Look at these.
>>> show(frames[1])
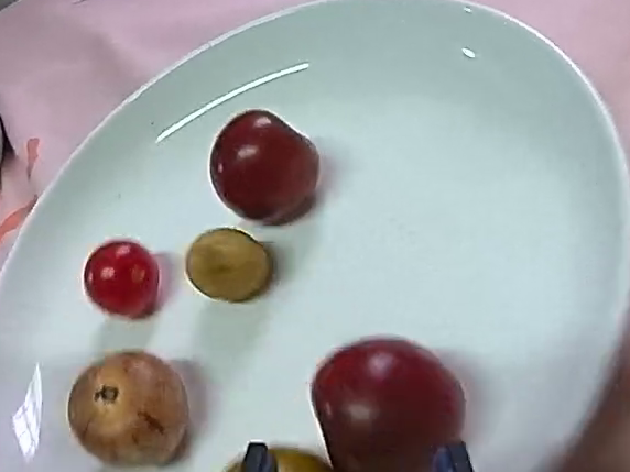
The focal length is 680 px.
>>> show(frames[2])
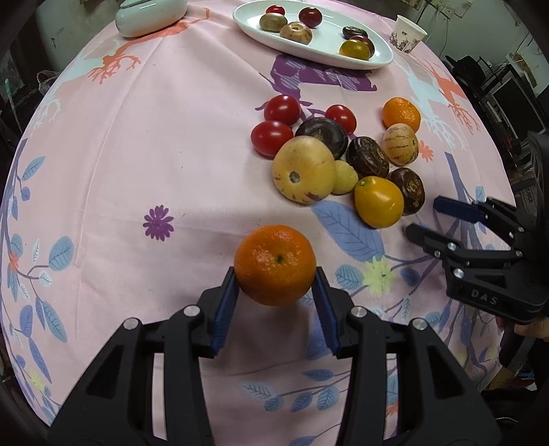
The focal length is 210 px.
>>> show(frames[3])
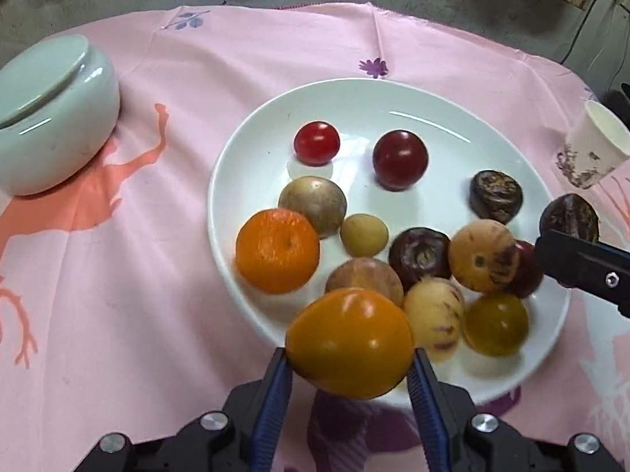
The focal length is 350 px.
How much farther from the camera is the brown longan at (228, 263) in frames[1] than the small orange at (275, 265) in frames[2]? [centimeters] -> 13.8
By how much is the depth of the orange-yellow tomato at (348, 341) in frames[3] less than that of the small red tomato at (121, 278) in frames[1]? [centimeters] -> 14.5
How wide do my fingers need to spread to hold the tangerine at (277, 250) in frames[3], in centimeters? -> 4.5
